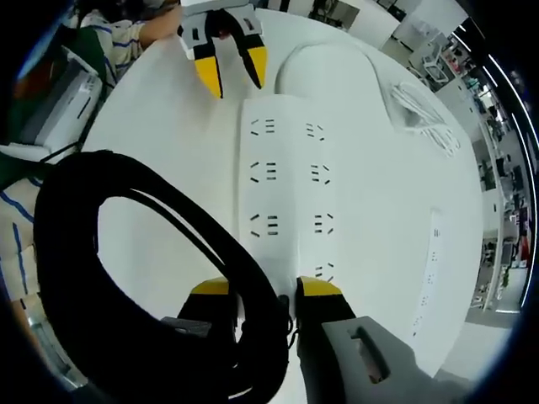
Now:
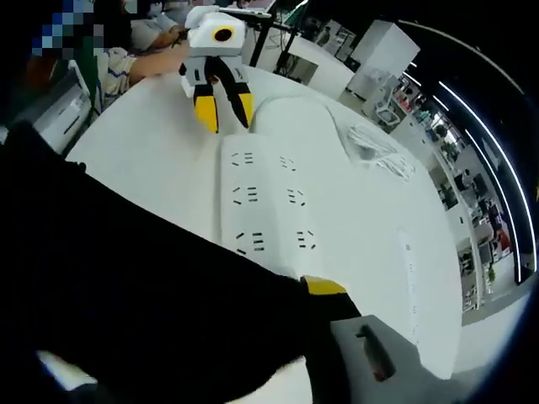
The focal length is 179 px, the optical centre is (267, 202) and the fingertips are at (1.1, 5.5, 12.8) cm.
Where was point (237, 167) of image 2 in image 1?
[256, 137]
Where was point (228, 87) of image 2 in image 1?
[238, 41]
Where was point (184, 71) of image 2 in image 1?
[181, 32]
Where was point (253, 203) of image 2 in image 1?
[271, 181]
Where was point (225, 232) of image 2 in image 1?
[240, 212]
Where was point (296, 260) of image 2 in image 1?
[308, 248]
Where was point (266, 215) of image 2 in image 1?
[283, 197]
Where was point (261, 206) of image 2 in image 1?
[279, 186]
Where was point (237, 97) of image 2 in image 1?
[246, 53]
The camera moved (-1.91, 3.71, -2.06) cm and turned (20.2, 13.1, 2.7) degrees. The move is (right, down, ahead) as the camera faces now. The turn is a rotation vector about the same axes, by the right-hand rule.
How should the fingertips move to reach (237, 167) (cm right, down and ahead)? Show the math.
Same point in image 1: (256, 137)
Lens distortion: small
Without the rotation = (256, 137) rotated by (-20.2, -13.1, -2.7) degrees = (214, 203)
Shift in y = 203 - 167 = 36 px
Pixels from centre = 203 - 202 = 1 px
Depth = (focal length · move down - pixels from centre · move ahead) / shift = (179 · 3.71 - 1 · (-2.06)) / 36 = (664.09 - (-2.06)) / 36 = 666.15 / 36 = 18.5 cm
Right of the camera = (x - centre x) · depth / focal length = (237 - 267) · 18.5 / 179 = -3.1 cm
Down from the camera = (y - centre y) · depth / focal length = (167 - 202) · 18.5 / 179 = -3.6 cm
Offset = (right, down, depth) - fingertips = (-3.1, -3.6, 18.5) - (1.1, 5.5, 12.8) = (-4.2, -9.1, 5.7) cm
Between the fingers? no
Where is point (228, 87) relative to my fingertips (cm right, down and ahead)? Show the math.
Same point in image 1: (238, 41)
Lens distortion: too large to triangulate
Estimated depth ≈ 21.0 cm
Right of the camera ≈ -5.4 cm
Down from the camera ≈ -16.2 cm
Offset = (right, down, depth) - fingertips = (-5.4, -16.2, 21.0) - (1.1, 5.5, 12.8) = (-6.5, -21.7, 8.2) cm
Between the fingers? no
